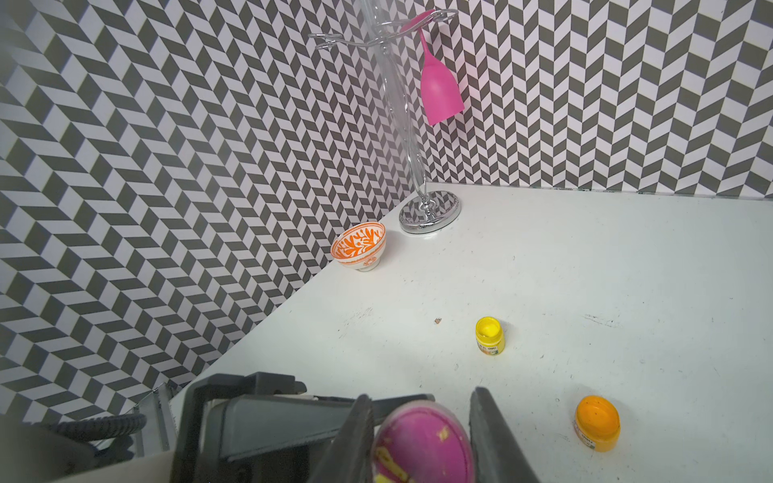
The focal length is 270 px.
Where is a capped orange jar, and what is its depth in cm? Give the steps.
Pixel: (598, 422)
Opposite edges: (589, 446), (606, 399)
Span in pixels = sqrt((606 - 589)**2 + (446 - 399)**2) = 50 px
True span ~ 4.2 cm
Distance = focal length * true span / span in pixels = 270 * 4.2 / 50 = 22.7 cm
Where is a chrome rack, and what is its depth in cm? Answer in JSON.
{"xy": [428, 208], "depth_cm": 62.1}
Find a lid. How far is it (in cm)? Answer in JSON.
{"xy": [422, 448], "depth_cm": 8.5}
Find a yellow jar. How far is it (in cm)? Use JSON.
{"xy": [490, 337], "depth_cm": 31.7}
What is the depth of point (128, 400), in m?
0.436
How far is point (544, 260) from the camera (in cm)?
43.2
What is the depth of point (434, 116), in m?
0.568
